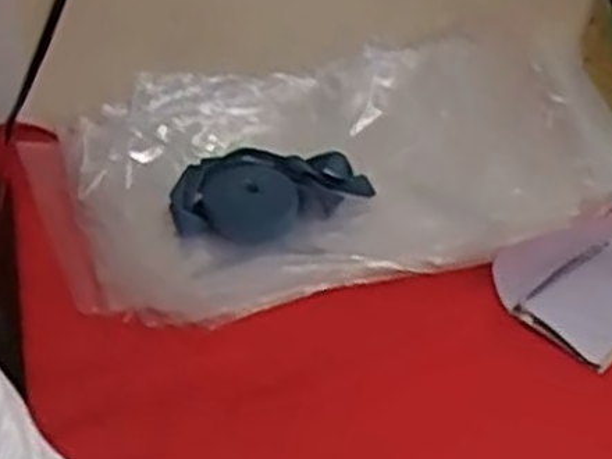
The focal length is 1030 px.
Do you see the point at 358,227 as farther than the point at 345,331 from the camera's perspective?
Yes

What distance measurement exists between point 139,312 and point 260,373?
121 mm

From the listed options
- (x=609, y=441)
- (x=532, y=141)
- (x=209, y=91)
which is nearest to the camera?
(x=609, y=441)

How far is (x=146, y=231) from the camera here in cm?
88.8

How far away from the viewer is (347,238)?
34.53 inches

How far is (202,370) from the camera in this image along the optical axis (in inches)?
29.87

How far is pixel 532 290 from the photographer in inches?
32.45

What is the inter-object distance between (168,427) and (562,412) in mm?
281

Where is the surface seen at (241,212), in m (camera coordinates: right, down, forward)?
(-0.054, -0.015, 0.887)

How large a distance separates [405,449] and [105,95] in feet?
1.846

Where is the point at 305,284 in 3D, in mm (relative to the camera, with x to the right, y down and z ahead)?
(0, 44, 822)

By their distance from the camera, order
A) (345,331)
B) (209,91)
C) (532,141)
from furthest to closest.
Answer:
(209,91) → (532,141) → (345,331)

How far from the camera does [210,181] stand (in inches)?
35.68

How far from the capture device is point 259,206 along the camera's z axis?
0.885 meters

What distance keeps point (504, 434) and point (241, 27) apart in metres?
0.466

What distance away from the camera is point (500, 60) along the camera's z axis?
95.9 cm

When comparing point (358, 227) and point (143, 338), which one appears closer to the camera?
point (143, 338)

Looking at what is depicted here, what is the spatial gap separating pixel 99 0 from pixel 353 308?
0.436 m

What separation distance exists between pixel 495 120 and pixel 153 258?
32.2 cm

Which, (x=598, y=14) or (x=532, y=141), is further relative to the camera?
(x=598, y=14)

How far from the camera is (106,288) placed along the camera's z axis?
839mm

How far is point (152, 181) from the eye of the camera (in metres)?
0.928

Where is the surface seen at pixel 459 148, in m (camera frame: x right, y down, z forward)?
(0.135, -0.072, 0.900)
